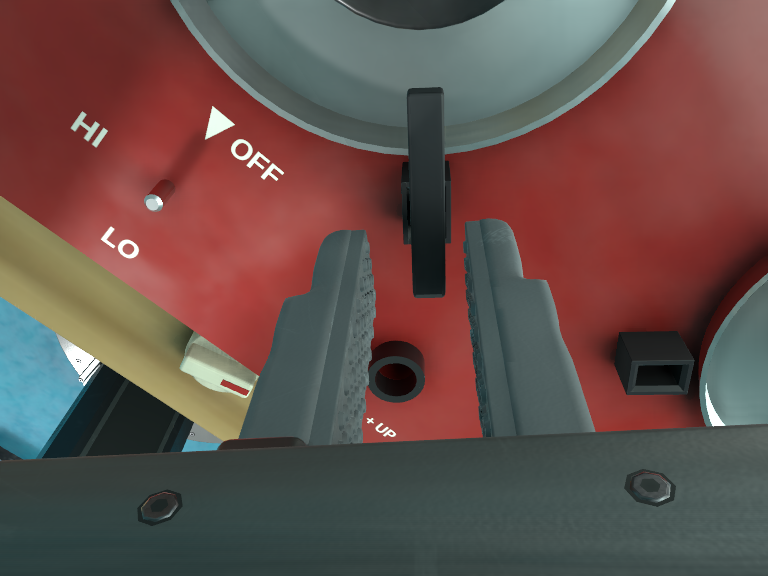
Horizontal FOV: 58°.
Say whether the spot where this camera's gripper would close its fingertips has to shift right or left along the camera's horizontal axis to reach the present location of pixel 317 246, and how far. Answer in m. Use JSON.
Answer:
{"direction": "left", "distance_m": 0.031}

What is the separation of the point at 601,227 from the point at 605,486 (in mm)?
174

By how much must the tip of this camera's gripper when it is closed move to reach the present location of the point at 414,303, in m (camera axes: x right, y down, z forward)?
(0.003, 0.012, 0.086)

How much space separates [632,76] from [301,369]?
149 millimetres

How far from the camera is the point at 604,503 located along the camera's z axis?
6.7 cm

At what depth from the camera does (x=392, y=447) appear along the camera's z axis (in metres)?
0.077

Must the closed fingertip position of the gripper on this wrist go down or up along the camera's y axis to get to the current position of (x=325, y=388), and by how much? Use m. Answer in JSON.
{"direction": "down", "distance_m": 0.022}

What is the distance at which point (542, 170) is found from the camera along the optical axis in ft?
0.727

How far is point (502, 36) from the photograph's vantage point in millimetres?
199

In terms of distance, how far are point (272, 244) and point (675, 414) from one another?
16.9 cm

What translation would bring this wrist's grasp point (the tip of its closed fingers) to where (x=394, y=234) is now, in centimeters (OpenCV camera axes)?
(-0.5, -1.2, 7.2)

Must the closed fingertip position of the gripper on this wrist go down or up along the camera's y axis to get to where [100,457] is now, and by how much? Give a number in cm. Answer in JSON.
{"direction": "down", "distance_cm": 2.6}

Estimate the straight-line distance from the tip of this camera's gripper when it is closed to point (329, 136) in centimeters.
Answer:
6.3

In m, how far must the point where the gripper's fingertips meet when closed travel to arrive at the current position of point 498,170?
0.073

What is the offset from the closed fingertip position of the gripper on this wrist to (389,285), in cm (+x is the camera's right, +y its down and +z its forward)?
(-0.6, 0.5, 8.2)

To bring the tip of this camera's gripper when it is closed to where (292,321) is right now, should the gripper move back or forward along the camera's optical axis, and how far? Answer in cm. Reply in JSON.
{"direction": "back", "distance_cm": 3.7}

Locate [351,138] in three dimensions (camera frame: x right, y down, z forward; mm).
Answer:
(-10, -45, 206)

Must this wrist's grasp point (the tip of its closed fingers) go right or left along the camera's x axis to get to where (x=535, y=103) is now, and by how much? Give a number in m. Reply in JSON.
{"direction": "right", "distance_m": 0.037}

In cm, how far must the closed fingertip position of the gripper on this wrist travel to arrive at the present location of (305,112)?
7.1

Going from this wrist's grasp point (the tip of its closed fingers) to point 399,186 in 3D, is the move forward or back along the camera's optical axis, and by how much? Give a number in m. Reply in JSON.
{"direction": "forward", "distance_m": 0.063}
